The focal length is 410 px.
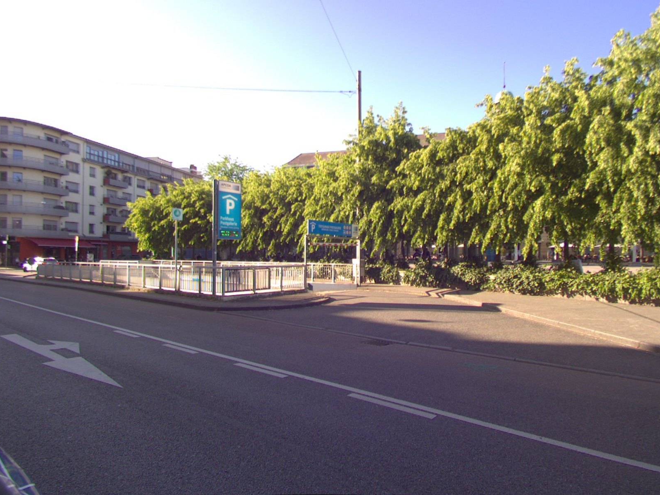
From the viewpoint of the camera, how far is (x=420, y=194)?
17.4m

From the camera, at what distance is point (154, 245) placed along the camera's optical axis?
3510 cm

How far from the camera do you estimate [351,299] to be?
14682 mm

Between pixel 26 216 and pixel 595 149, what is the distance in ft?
201

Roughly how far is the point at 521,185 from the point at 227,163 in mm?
43352

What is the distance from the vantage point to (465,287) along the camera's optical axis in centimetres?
1688

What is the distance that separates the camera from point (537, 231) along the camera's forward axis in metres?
13.6

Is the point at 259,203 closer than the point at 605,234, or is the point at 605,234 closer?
the point at 605,234

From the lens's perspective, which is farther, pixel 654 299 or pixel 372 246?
pixel 372 246

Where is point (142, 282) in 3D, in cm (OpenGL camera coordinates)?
(-764, -139, -1658)

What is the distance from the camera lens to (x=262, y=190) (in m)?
27.9

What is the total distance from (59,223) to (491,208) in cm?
5965

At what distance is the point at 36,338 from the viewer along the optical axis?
740 cm

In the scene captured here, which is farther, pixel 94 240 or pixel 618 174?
pixel 94 240

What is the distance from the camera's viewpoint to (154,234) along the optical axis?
34.4 meters

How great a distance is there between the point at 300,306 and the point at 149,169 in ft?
232

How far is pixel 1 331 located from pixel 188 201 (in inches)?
1024

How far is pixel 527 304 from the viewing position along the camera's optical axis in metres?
12.1

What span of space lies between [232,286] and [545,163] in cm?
1210

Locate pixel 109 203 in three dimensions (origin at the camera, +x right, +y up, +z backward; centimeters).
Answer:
(-3423, 657, -6307)

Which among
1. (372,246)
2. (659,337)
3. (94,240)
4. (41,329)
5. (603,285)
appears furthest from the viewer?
(94,240)

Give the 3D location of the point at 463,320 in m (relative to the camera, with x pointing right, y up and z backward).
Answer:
(3.24, -1.71, -10.05)

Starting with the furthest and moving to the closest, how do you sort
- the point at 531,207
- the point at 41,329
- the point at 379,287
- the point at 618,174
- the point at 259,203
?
the point at 259,203 > the point at 379,287 > the point at 531,207 > the point at 618,174 > the point at 41,329
